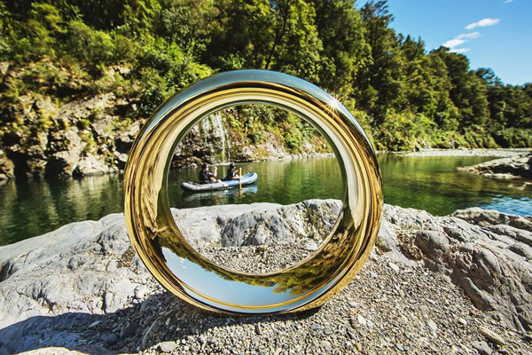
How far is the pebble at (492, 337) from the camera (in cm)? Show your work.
Edge pixels: (478, 328), (505, 344)
True span: about 22.7 cm
Apparent span = sqrt((505 - 478)^2 + (344 - 328)^2) = 31 px
Focal length: about 250 px
Distance = focal length * true span / apparent span = 250 * 22.7 / 31 = 183.1 cm
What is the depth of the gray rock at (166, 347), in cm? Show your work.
Edge pixels: (158, 347), (177, 345)
True span: about 13.3 cm
Apparent span = sqrt((177 - 158)^2 + (347 - 345)^2) = 19 px
Distance = focal length * true span / apparent span = 250 * 13.3 / 19 = 175.0 cm
